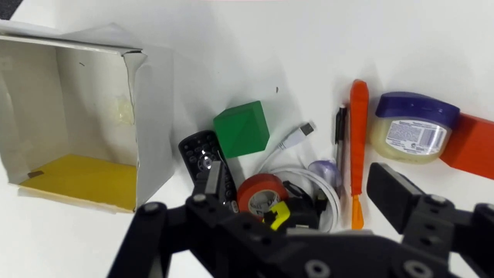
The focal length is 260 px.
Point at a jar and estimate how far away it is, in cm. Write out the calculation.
Location: (411, 135)
Endpoints: (403, 161), (422, 95)
Size in the image = sqrt((422 - 403)**2 + (161 - 95)**2) = 69 px
Physical size ~ 6.9 cm
Distance from the camera = focal length * physical size / size in the image = 260 * 6.9 / 69 = 26.0 cm
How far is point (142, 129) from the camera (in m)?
0.27
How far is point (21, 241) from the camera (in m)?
0.51
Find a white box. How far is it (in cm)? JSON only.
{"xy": [154, 127], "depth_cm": 30.2}
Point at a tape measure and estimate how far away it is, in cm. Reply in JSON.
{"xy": [296, 209], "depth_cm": 32.3}
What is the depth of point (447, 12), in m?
0.27
